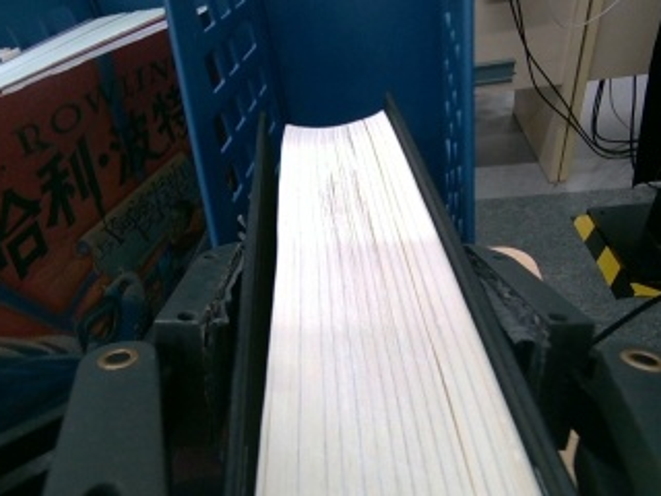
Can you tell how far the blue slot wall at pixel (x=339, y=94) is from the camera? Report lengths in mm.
227 millimetres
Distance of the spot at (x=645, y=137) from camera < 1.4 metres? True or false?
true
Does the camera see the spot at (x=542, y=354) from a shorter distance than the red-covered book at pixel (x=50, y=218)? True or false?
true
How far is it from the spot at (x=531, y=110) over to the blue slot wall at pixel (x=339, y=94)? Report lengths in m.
1.605 metres
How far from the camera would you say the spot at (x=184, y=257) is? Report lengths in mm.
224 millimetres
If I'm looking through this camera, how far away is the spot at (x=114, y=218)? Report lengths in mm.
171 millimetres
